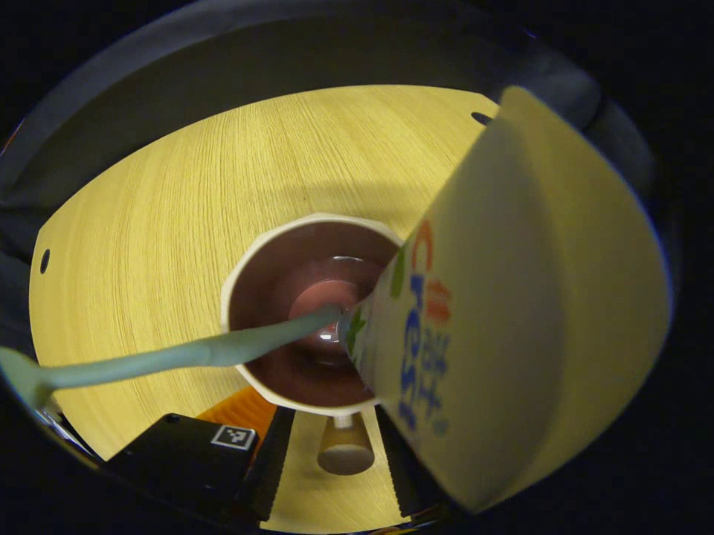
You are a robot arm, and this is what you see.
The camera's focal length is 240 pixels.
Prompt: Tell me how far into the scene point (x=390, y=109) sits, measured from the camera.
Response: around 29.3 cm

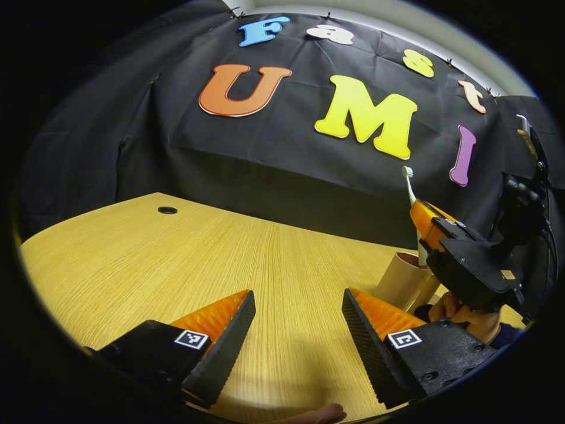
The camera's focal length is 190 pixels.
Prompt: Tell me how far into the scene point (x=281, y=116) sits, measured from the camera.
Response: around 52.4 cm

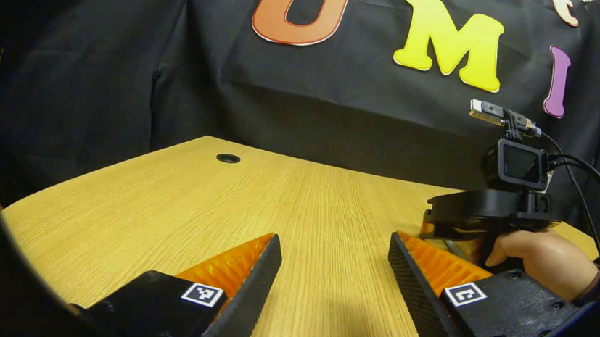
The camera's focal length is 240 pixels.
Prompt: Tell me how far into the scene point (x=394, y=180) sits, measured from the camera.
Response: around 60.4 cm

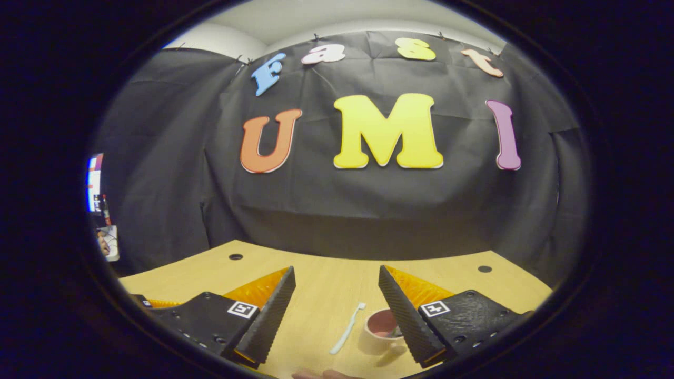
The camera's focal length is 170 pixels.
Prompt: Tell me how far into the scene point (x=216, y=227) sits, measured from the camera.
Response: around 70.4 cm

